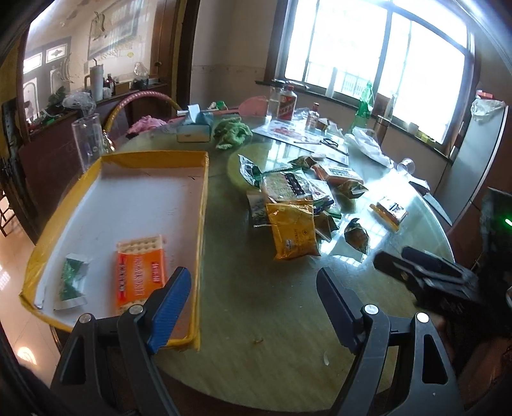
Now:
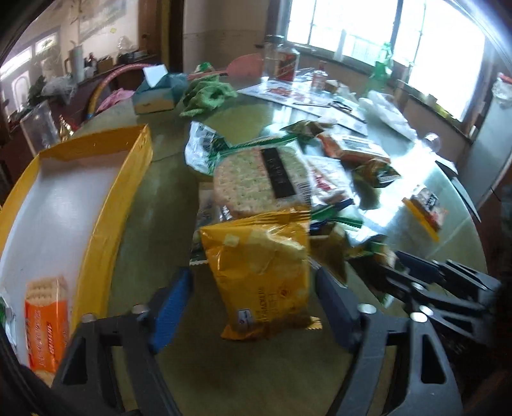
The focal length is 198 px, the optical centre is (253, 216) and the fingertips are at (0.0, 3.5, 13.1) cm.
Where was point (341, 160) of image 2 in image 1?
[328, 182]
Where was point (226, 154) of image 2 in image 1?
[264, 175]
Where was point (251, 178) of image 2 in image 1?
[282, 187]
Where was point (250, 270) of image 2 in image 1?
[290, 221]
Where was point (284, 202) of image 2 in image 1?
[300, 196]
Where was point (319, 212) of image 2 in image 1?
[316, 202]
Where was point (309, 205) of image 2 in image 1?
[312, 198]
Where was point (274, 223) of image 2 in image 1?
[297, 204]
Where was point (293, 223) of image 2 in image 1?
[306, 205]
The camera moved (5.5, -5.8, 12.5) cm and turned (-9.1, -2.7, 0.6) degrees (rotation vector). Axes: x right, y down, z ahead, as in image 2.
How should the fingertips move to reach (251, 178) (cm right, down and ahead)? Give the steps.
Same point in image 1: (282, 187)
Lens distortion: small
With the camera's turn undone = (282, 187) rotated by (9.1, 2.7, -0.6) degrees = (292, 153)
Disparity in x = 292 - 251 = 41 px
Pixels from centre = 292 - 253 = 39 px
Depth = (focal length * move right - pixels from centre * move ahead) / disparity = (198 * 5.5 - 39 * 12.5) / 41 = (1089 - 487.5) / 41 = 601.5 / 41 = 14.7 cm
Right of the camera = (x - centre x) * depth / focal length = (251 - 253) * 14.7 / 198 = -0.1 cm
Down from the camera = (y - centre y) * depth / focal length = (178 - 216) * 14.7 / 198 = -2.8 cm
Offset = (right, down, depth) - fingertips = (-0.1, -2.8, 14.7) - (0.0, 3.5, 13.1) = (-0.1, -6.3, 1.6) cm
Between the fingers? no
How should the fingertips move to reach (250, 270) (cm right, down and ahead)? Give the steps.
Same point in image 1: (290, 221)
Lens distortion: small
With the camera's turn undone = (290, 221) rotated by (9.1, 2.7, -0.6) degrees = (300, 189)
Disparity in y = 189 - 270 = -81 px
Pixels from centre = 189 - 216 = -27 px
Depth = (focal length * move down - pixels from centre * move ahead) / disparity = (198 * (-5.8) - (-27) * 12.5) / (-81) = (-1148.4 - (-337.5)) / (-81) = -810.9 / (-81) = 10.0 cm
Right of the camera = (x - centre x) * depth / focal length = (250 - 253) * 10.0 / 198 = -0.2 cm
Down from the camera = (y - centre y) * depth / focal length = (270 - 216) * 10.0 / 198 = 2.7 cm
Offset = (right, down, depth) - fingertips = (-0.2, 2.7, 10.0) - (0.0, 3.5, 13.1) = (-0.2, -0.8, -3.1) cm
Between the fingers? maybe
